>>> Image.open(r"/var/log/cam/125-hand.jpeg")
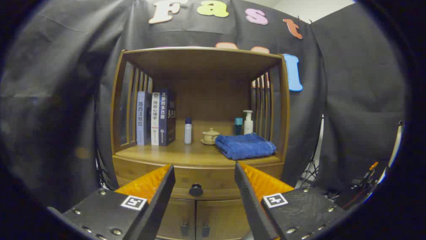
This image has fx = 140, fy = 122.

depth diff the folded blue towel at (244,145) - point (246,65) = -0.072 m.
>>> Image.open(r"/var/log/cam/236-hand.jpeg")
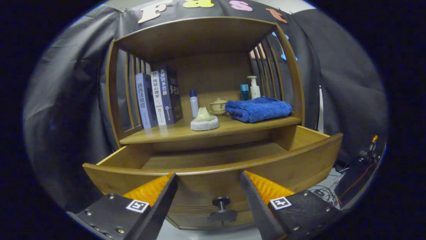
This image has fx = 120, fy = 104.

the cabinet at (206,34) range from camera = 0.353 m.
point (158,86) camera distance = 0.436 m.
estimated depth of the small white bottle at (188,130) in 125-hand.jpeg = 0.609 m.
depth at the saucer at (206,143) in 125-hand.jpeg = 0.601 m.
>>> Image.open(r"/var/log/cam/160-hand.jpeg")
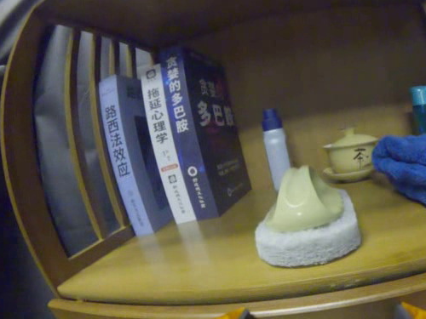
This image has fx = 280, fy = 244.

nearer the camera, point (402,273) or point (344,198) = Point (402,273).
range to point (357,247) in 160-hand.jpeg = 0.154 m.
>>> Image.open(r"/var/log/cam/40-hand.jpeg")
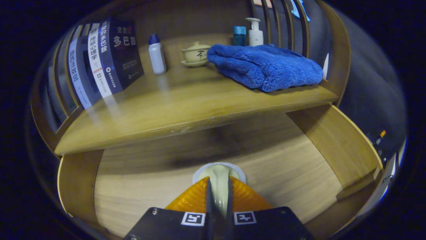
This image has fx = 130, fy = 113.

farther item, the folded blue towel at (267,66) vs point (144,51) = Point (144,51).
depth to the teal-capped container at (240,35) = 0.289 m.
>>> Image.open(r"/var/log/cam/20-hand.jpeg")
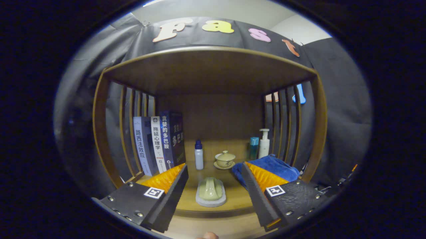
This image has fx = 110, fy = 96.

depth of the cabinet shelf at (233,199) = 0.213 m.
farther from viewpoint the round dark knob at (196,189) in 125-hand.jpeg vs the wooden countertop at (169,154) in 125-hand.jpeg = The wooden countertop.
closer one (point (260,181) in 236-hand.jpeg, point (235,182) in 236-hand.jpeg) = Point (260,181) in 236-hand.jpeg.
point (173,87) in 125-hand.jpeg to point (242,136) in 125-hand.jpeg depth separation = 0.162 m.
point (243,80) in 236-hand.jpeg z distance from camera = 0.620 m.
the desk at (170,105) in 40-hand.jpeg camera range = 0.143 m.
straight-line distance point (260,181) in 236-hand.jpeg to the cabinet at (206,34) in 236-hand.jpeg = 0.504 m.
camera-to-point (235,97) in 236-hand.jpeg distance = 0.632 m.
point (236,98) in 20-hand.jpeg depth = 0.498 m.
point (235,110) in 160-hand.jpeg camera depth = 0.498 m.
